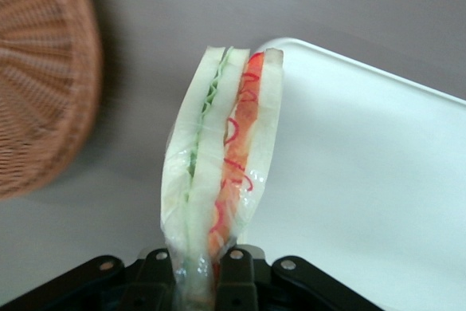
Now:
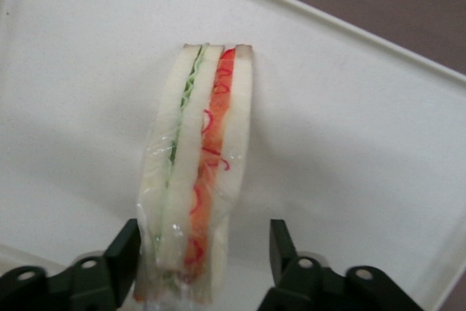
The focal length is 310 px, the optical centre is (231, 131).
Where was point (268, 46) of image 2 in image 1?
[428, 123]
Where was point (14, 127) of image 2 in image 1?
hidden
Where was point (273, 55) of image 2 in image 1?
[431, 129]
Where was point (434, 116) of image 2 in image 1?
out of view
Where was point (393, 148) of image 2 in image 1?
out of view
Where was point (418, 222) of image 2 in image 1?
out of view
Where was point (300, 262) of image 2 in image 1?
on the gripper
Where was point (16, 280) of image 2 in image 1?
on the gripper
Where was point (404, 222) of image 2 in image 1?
out of view
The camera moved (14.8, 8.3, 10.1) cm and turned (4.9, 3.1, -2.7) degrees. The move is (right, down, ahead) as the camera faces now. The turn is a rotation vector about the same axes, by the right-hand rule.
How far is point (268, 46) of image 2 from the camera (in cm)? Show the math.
Same point in image 1: (428, 123)
Lens distortion: small
Without the rotation = (428, 123) rotated by (-4.9, -3.1, 2.7) degrees = (405, 158)
Shift in x = 405 - 268 = 137 px
Pixels from centre = 405 - 231 = 174 px
Depth = (focal length * move right - pixels from centre * move ahead) / shift = (310 * 14.8 - 174 * 10.1) / 137 = (4588 - 1757.4) / 137 = 2830.6 / 137 = 20.7 cm
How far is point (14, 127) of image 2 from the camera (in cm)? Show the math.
Same point in image 1: hidden, so can't triangulate
Depth by eye ~ 22.0 cm
